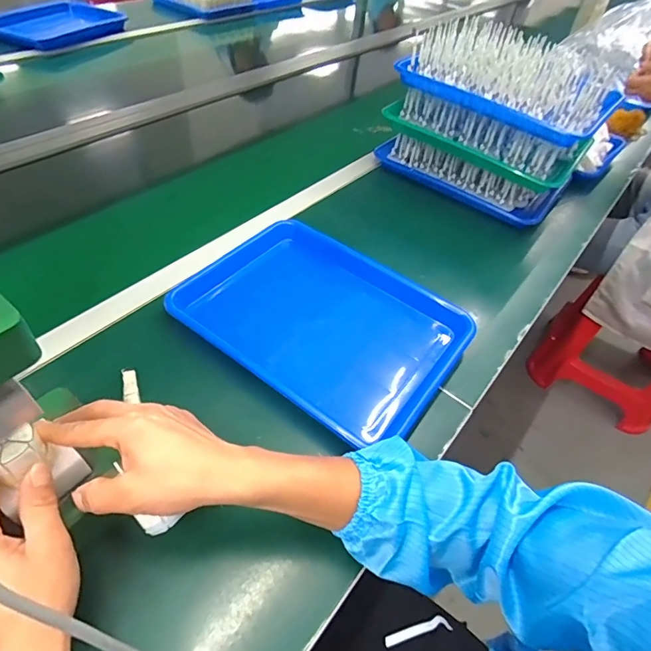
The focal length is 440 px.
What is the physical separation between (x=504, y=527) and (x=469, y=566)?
2.34 inches

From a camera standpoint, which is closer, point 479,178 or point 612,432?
point 479,178

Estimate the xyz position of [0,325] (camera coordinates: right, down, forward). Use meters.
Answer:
(-0.177, 0.000, 0.237)

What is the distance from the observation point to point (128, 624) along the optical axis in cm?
35.4

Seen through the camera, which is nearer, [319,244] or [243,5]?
[319,244]

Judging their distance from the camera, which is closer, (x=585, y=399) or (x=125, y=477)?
(x=125, y=477)

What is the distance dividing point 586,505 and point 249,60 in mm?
2392

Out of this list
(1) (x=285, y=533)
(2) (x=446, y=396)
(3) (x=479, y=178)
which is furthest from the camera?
(3) (x=479, y=178)

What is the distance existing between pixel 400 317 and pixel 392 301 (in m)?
0.026

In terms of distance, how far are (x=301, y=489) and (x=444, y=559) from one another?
14.0cm

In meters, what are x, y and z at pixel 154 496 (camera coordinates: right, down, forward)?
(-0.120, 0.120, 0.306)

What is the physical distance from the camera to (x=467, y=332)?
21.91 inches

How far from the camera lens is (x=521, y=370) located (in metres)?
1.512

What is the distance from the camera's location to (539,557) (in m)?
0.309

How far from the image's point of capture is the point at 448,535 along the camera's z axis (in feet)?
1.127

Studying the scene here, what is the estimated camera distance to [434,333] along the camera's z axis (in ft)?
1.826

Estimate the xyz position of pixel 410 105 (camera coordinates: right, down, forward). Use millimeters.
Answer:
(156, -402, 798)

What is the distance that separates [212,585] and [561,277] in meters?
0.633

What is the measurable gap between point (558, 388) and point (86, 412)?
4.774 feet

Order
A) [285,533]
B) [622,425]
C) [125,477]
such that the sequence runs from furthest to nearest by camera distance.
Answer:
[622,425], [285,533], [125,477]

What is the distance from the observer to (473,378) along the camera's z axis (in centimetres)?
60.4

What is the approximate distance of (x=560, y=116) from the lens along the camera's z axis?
0.660 m

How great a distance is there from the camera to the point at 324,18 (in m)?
1.870
